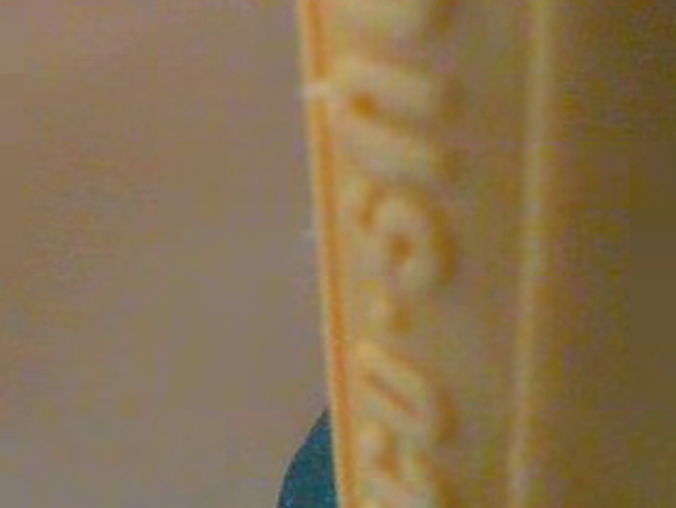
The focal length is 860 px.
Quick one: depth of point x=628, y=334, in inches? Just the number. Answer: 2.0
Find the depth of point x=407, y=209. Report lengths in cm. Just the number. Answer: 5.5
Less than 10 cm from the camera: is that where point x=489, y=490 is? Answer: Yep
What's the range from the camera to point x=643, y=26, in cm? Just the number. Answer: 4.3
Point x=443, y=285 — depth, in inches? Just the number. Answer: 2.2
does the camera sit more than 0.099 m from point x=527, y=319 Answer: Nope
